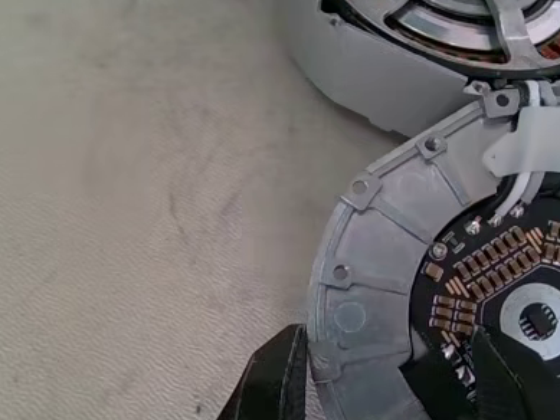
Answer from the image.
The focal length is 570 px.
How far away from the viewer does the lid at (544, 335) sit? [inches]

4.4 inches.

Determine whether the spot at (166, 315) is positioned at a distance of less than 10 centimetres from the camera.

No.

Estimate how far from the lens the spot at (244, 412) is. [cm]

About 7.4 centimetres from the camera.

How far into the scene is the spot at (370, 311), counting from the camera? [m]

It's roughly 0.101 metres from the lens.

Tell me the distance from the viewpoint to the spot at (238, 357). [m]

It's roughly 0.125 metres from the lens.

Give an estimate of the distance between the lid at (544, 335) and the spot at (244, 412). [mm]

About 71 millimetres apart.

